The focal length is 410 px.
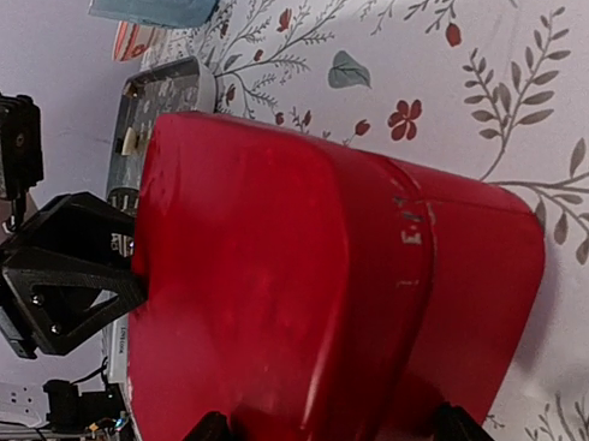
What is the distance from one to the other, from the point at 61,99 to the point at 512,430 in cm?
76.5

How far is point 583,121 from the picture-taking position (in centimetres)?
8.8

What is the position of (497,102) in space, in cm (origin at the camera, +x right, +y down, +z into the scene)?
(6.2, -3.7, 11.2)

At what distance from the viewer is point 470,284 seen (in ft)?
0.26

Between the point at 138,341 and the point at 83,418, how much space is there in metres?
0.52

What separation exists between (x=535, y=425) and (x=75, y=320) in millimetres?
228

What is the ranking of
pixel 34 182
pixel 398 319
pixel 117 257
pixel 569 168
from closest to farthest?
pixel 398 319, pixel 569 168, pixel 34 182, pixel 117 257

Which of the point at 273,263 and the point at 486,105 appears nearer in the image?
the point at 273,263

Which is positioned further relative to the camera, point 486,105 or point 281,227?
point 486,105

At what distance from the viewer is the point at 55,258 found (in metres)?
0.19

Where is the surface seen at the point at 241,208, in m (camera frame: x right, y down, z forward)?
(-0.013, -0.003, 0.099)

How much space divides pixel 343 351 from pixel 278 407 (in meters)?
0.02

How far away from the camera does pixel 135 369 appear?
0.21 meters

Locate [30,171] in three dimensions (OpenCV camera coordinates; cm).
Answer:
(-15.4, -2.8, 20.4)

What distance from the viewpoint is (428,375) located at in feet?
0.26

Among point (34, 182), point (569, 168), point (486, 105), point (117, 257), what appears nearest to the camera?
point (569, 168)

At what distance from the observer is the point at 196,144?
0.14 metres

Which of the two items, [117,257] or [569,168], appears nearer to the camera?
[569,168]

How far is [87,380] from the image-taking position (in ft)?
2.14

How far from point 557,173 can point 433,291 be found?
0.06 m

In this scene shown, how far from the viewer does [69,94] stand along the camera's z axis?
63.2cm

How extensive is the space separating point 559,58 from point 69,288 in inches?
10.00

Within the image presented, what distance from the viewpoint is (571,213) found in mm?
91
